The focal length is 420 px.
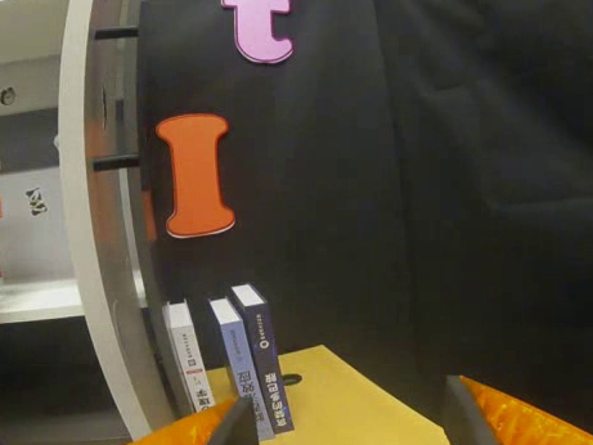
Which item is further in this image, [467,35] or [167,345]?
[467,35]

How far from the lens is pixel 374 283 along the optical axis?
1106 mm

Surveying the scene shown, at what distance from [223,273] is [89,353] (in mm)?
386

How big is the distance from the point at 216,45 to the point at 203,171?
365mm

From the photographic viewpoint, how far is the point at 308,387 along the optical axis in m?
0.841

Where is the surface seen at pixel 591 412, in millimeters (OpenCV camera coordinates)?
(690, 527, 699)

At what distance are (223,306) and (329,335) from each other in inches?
17.87

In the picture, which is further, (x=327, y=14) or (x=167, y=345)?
(x=327, y=14)

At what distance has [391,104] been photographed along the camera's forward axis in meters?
1.111

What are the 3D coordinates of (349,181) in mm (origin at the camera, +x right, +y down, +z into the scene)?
(138, -121, 1068)

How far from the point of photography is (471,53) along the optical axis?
2.972 ft

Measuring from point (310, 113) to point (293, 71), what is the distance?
13.8cm

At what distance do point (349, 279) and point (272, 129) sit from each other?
48.9cm

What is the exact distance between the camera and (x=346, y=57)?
3.454 feet

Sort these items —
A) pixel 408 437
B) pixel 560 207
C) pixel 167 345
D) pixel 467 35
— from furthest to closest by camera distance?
pixel 467 35 → pixel 560 207 → pixel 408 437 → pixel 167 345

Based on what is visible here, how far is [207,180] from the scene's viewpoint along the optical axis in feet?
3.074

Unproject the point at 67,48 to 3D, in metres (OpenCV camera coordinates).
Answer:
(-0.145, -0.120, 0.205)

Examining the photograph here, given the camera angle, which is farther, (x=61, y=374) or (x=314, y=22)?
(x=314, y=22)

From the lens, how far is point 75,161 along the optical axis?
0.213 m

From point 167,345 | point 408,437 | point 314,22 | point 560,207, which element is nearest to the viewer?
point 167,345

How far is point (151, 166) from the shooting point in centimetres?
88.4

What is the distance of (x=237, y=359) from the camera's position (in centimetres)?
61.3

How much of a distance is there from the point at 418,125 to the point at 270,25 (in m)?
0.509
